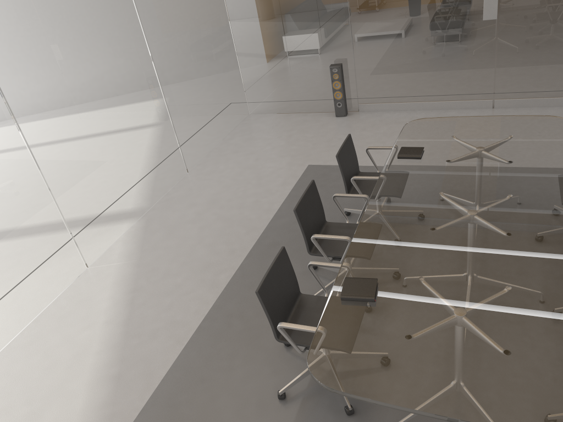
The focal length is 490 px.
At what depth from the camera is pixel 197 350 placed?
349cm

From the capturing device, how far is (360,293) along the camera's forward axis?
2.59 meters

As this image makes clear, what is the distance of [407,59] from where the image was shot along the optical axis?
20.2 feet

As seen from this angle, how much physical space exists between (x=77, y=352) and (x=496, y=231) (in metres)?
3.08

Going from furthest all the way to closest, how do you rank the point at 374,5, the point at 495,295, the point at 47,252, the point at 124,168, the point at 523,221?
the point at 374,5 > the point at 124,168 > the point at 47,252 > the point at 523,221 > the point at 495,295

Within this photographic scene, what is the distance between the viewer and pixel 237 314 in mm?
3738

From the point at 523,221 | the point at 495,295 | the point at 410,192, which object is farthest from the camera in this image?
the point at 410,192

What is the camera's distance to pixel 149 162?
5385 millimetres

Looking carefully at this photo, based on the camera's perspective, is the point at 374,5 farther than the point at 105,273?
Yes

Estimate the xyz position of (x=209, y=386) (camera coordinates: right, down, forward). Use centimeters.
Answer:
(-47, 115, 320)

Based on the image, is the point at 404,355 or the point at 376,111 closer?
the point at 404,355

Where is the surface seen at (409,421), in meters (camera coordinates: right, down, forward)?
(0.72, 1.18, 2.74)

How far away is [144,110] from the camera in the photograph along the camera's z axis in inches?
207

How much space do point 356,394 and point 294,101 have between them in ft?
18.0

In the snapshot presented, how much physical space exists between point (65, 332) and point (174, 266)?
1035 millimetres

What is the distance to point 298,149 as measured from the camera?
20.0 ft

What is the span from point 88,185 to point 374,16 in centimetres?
393

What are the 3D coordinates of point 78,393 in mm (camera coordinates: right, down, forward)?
(-1394, 1254, 3355)

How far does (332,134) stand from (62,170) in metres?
3.32

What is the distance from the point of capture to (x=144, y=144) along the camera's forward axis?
5.30m

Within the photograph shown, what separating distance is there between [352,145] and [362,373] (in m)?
2.45

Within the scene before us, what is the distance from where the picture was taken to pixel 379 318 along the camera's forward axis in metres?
2.46
